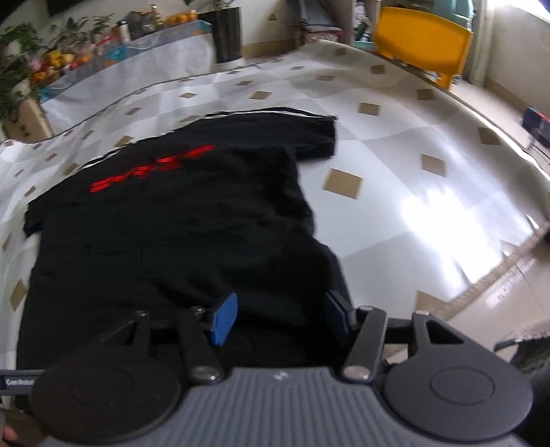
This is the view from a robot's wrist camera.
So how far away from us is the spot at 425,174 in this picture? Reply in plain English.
I'd estimate 321 mm.
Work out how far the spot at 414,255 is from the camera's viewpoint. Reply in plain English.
Roughly 238 mm from the viewpoint.
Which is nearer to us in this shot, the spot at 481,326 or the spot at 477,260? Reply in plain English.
Closer: the spot at 481,326
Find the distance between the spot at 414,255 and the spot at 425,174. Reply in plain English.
My estimate is 156 mm.
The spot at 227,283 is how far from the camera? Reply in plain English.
It's 234 mm away.
